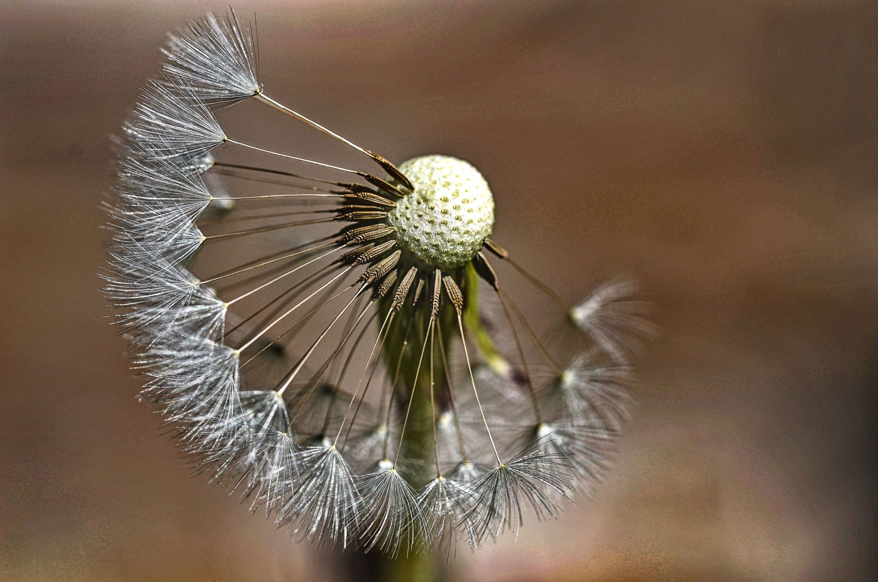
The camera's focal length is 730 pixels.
**Question:** Find the distance between the thin stalk of seed at (327, 132) and the camera. Use millimetres. Answer in a sentence.
**Answer:** The camera is separated from the thin stalk of seed at (327, 132) by 55 mm.

**Question:** Tell me the distance from the viewpoint to the bumpy seed head surface at (442, 213). Use millimetres. Answer in a sentence.
**Answer:** The z-distance from the camera to the bumpy seed head surface at (442, 213) is 56 mm.

**Question:** What is the longest dimension of the thin stalk of seed at (327, 132) in millimetres? Answer in a sentence.
**Answer:** Measured end to end, the thin stalk of seed at (327, 132) is approximately 14 mm.

